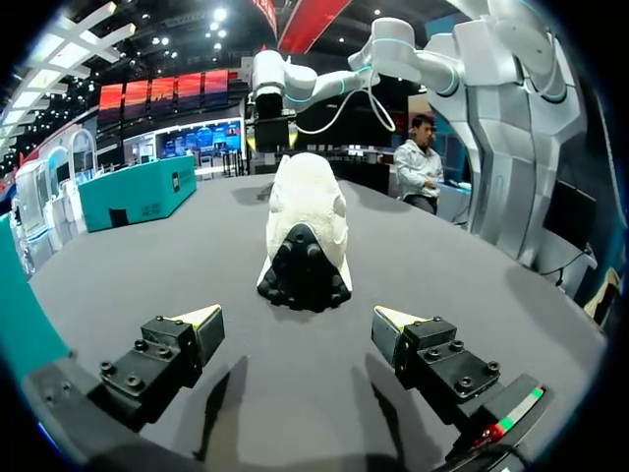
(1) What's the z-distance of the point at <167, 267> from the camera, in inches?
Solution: 9in
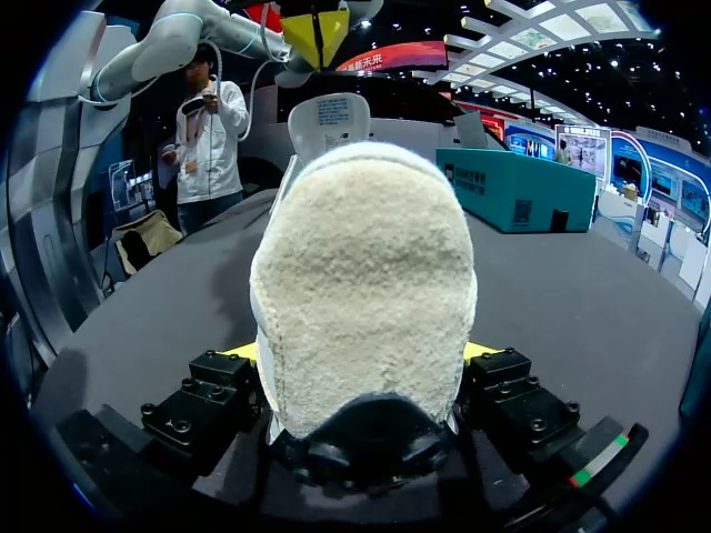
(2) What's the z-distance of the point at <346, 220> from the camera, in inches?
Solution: 2in
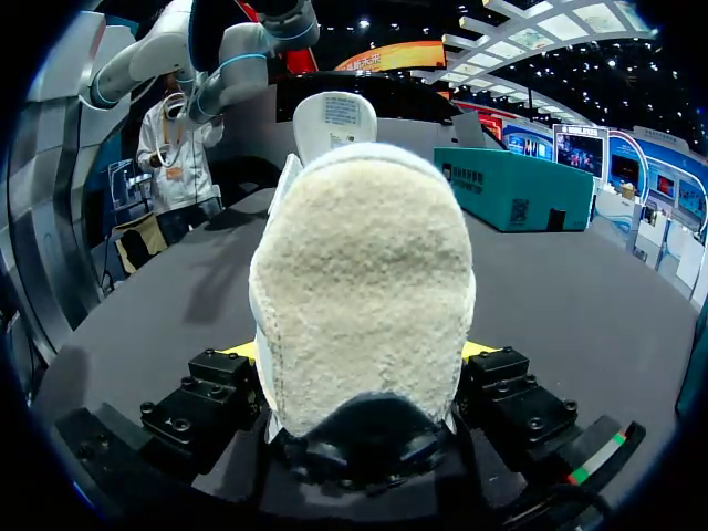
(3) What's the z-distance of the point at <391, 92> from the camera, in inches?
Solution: 82in
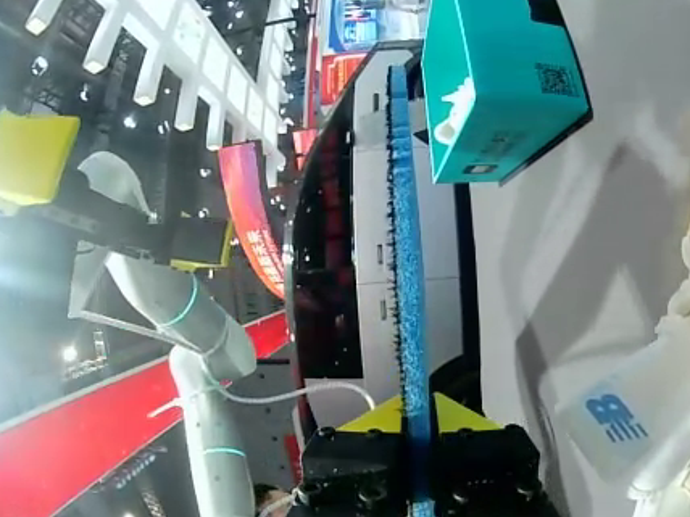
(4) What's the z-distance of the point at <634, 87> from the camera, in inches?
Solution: 8in
